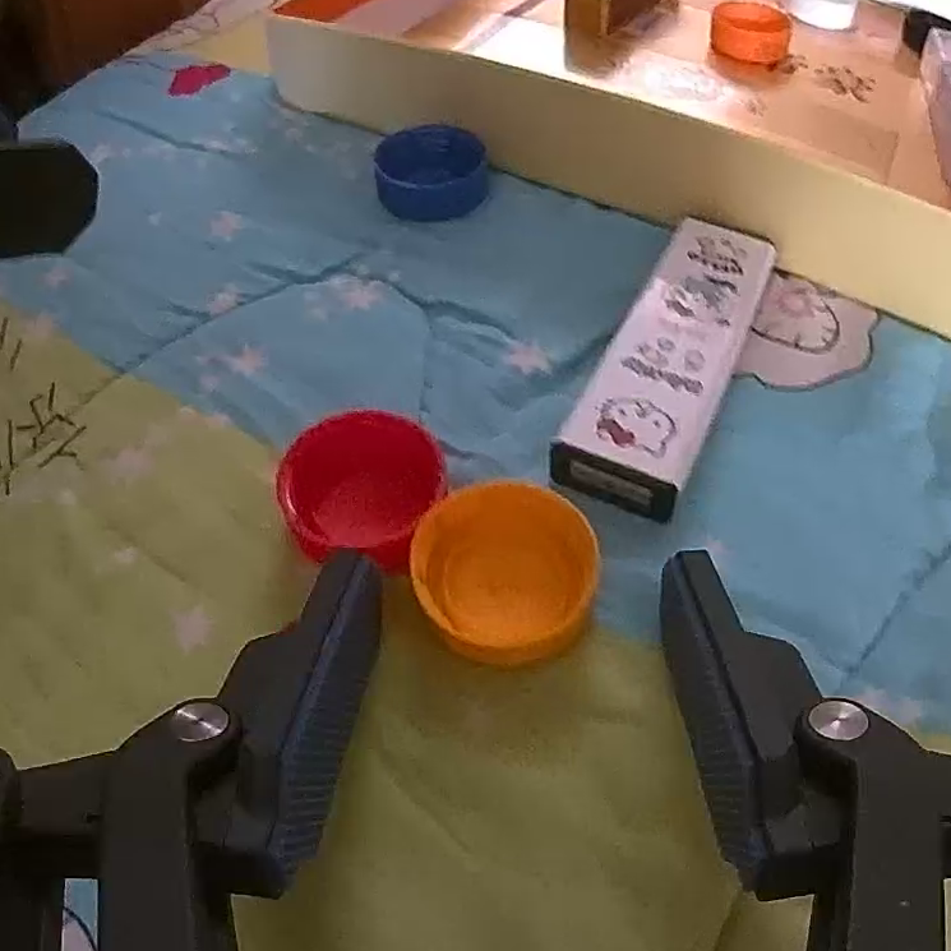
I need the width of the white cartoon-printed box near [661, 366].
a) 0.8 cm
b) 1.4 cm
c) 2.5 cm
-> c
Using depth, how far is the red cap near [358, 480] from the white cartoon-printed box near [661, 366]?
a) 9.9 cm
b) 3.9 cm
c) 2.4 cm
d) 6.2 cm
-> d
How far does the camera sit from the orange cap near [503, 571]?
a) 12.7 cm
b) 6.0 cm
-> a
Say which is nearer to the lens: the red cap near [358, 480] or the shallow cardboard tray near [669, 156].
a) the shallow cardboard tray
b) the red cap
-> b
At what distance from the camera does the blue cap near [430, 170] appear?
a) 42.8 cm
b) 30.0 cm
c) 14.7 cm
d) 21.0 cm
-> d
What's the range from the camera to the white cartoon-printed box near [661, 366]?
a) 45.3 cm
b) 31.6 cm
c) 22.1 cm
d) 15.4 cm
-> d
